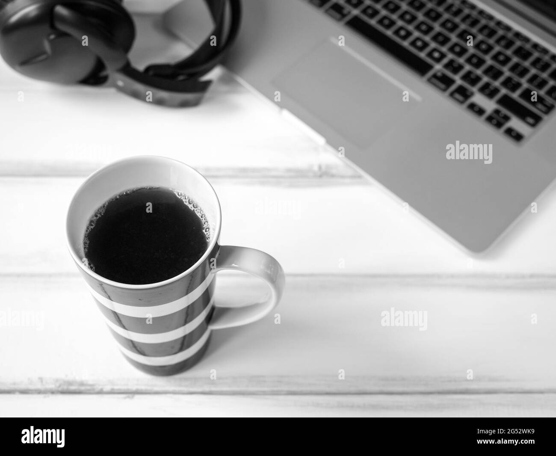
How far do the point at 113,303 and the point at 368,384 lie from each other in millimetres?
257

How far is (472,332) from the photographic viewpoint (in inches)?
22.2

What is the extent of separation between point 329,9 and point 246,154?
0.76 feet

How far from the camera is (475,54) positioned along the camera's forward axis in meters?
0.70

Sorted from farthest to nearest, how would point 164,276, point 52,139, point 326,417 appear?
1. point 52,139
2. point 326,417
3. point 164,276

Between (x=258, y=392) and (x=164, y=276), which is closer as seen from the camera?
(x=164, y=276)

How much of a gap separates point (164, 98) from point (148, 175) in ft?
0.77

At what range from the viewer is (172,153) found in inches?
25.7

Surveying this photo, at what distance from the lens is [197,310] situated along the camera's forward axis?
45 cm

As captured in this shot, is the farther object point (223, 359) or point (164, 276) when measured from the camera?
point (223, 359)

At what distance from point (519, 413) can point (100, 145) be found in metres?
0.51

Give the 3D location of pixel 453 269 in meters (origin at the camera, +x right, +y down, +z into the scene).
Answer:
(0.18, 0.04, 0.59)

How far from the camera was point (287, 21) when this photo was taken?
722 millimetres

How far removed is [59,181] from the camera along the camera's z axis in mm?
630

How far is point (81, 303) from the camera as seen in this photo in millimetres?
564

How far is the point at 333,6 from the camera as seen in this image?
0.73m

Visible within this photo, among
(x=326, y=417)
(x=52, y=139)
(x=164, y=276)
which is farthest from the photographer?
(x=52, y=139)

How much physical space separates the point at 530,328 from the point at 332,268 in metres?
0.20

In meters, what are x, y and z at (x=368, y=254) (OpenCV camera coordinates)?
(0.09, 0.03, 0.60)

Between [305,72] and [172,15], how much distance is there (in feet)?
0.61

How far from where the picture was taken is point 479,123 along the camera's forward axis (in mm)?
660

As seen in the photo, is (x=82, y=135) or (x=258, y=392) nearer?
(x=258, y=392)

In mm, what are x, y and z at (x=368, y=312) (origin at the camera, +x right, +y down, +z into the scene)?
(89, 84, 571)
